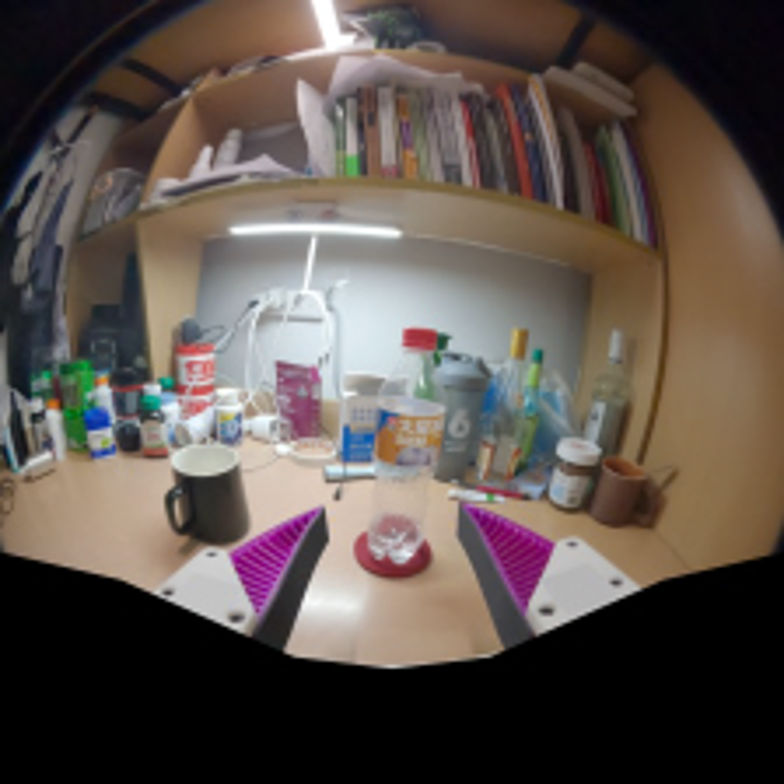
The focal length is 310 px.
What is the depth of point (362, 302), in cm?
75.8
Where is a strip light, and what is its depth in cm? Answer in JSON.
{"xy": [348, 229], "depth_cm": 46.7}
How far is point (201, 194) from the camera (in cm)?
35.9
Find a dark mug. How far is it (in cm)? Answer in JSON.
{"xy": [208, 488], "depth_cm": 27.5}
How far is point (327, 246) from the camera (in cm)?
73.2
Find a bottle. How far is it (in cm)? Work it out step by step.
Pixel: (411, 432)
Edge pixels: (375, 443), (438, 448)
Apparent size = √((438 - 375)² + (448 - 443)²) = 63 px
Physical size ≈ 4.7 cm
Depth = focal length × physical size / apparent size = 310 × 4.7 / 63 = 23.1 cm
